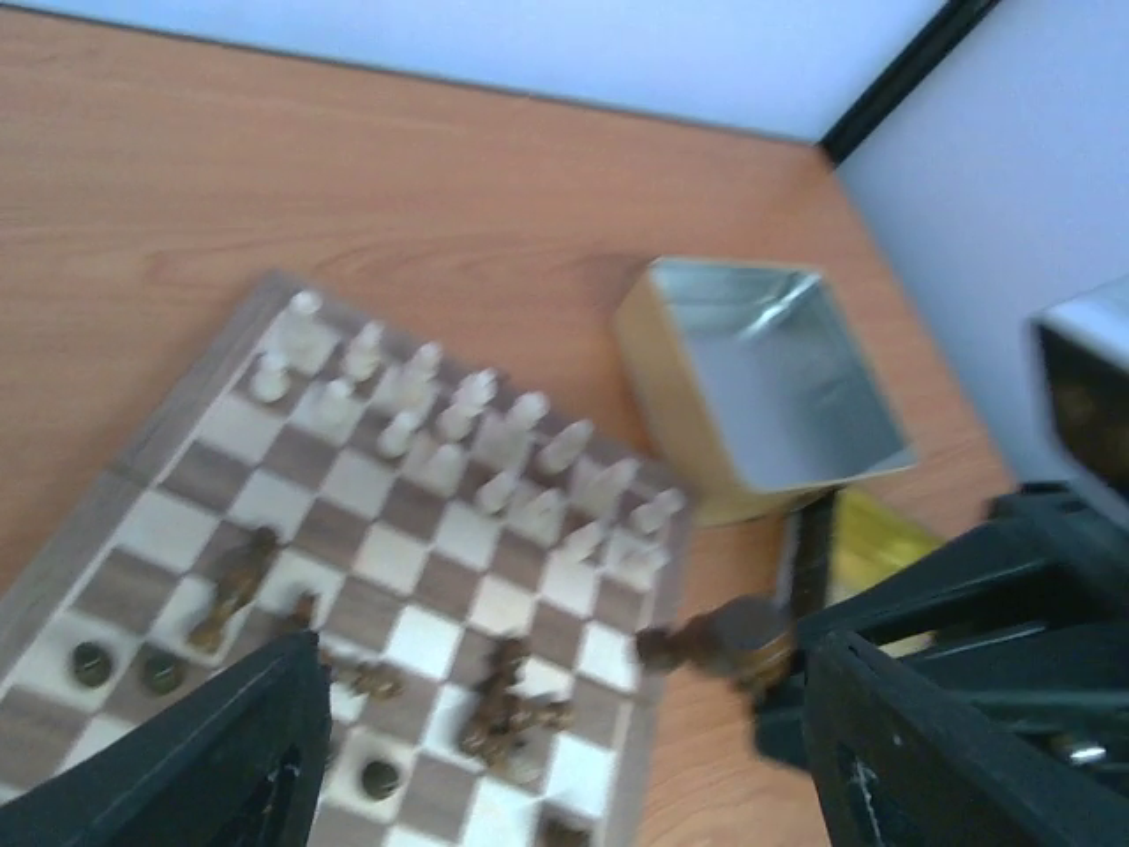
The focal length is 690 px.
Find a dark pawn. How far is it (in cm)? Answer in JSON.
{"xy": [92, 662], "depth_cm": 25.6}
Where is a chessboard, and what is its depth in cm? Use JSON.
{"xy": [420, 577], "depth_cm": 33.7}
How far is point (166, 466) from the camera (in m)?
0.311
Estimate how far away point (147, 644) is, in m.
0.276
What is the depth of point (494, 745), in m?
0.301
